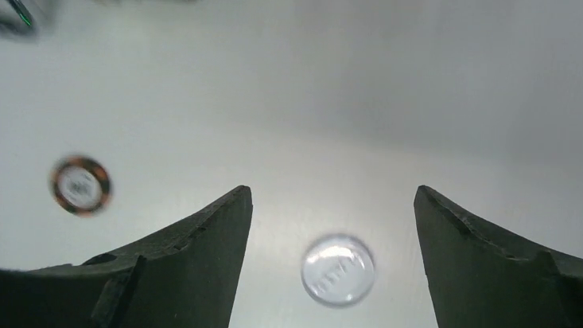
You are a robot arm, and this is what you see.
the orange-and-black poker chip at [79, 178] width, estimated (cm): 4.1
measured depth of the orange-and-black poker chip at [79, 178] (cm): 22.9
